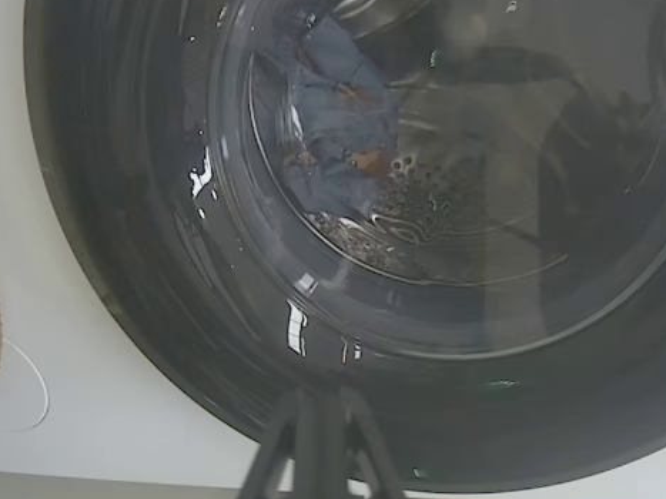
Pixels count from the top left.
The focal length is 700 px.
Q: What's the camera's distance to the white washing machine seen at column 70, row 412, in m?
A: Estimated at 0.54 m.
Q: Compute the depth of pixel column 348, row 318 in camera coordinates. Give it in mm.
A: Pixel column 348, row 318 sits about 469 mm away.
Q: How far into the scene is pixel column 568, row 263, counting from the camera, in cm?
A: That's 43 cm.
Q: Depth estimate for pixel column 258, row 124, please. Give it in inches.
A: Approximately 17 in.
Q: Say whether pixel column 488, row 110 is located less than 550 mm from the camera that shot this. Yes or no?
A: yes
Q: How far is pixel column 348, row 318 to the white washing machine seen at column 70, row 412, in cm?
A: Estimated: 24 cm.
